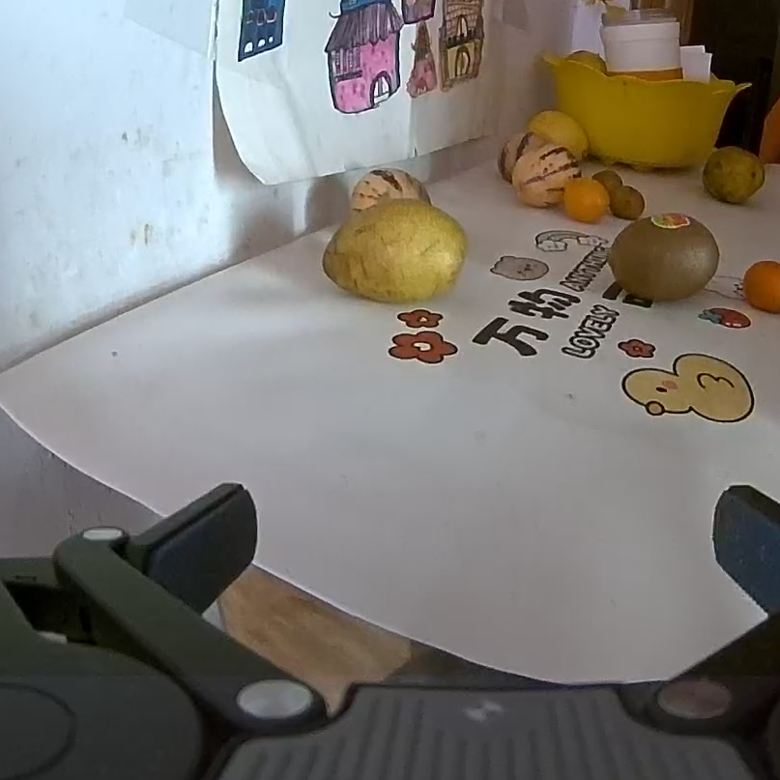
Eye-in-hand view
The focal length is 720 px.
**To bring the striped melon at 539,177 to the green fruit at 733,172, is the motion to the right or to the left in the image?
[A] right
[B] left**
[A]

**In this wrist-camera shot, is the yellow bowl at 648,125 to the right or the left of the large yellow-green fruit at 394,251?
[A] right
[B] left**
[A]

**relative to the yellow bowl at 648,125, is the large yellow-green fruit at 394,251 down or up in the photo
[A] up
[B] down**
[B]

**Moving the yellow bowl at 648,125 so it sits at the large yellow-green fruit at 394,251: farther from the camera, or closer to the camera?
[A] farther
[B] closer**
[B]

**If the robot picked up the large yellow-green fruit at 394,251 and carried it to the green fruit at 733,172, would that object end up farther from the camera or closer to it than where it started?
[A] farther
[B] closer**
[A]

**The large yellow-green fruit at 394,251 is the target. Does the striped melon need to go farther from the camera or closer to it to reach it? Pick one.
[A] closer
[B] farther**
[A]

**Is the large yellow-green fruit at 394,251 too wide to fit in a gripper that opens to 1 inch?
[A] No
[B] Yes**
[B]

